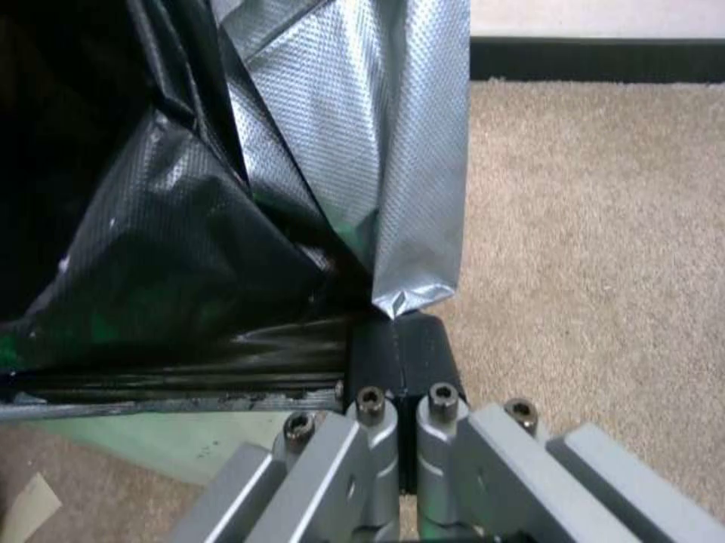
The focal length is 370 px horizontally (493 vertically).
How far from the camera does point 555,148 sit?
49.1 centimetres

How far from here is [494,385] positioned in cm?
35.5

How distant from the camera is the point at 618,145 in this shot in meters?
0.496

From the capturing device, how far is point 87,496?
0.303 meters

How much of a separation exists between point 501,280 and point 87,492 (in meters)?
0.418

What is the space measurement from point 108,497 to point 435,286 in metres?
0.323

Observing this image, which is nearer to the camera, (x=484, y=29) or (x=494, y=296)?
(x=494, y=296)

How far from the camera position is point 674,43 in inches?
22.33

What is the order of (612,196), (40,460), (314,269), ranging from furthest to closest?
(612,196)
(40,460)
(314,269)

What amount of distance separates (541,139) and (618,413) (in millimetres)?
282

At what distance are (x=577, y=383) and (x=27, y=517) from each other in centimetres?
48.6

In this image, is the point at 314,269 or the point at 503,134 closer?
the point at 314,269

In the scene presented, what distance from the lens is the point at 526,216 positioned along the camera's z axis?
17.53 inches

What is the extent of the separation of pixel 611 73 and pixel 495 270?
379 mm

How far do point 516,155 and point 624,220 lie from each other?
0.140 meters

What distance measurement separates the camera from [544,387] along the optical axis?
1.169 ft

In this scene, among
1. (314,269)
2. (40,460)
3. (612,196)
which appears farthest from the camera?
(612,196)

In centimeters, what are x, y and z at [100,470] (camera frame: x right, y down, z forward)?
(-22.3, 12.5, 31.2)

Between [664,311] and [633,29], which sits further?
[633,29]

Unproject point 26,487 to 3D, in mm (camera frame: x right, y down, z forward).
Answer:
(-276, 131, 302)

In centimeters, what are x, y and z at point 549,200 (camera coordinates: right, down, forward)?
(23.3, -7.0, 45.5)

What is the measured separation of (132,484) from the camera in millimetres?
308

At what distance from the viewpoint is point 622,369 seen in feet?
1.202
